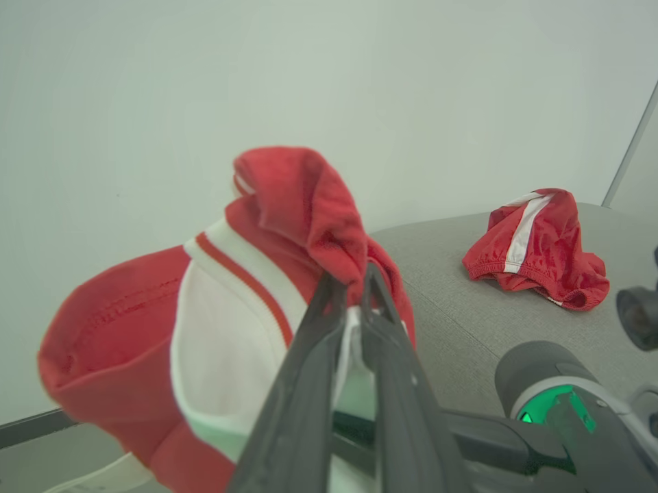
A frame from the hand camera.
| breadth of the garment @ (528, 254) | 18 cm. |
